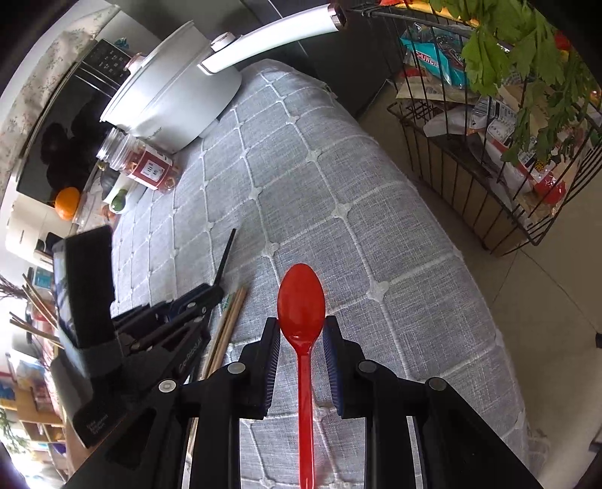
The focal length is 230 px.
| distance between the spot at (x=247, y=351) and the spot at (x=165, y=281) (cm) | 24 |
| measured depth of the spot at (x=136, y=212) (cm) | 37 |
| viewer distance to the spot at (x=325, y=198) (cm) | 19 |
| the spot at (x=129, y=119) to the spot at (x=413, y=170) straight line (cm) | 53 |
